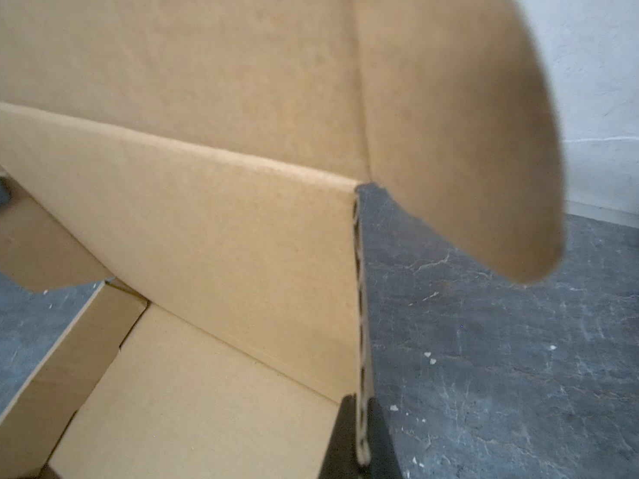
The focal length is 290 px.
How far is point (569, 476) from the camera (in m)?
0.211
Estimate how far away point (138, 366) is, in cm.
28.3
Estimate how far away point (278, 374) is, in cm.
25.1
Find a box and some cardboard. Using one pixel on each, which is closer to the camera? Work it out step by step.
Box: pixel (189, 119), depth ≈ 7.3 cm
Cardboard: pixel (51, 396), depth ≈ 25.8 cm
Comparison: 7.3 < 25.8
Answer: box
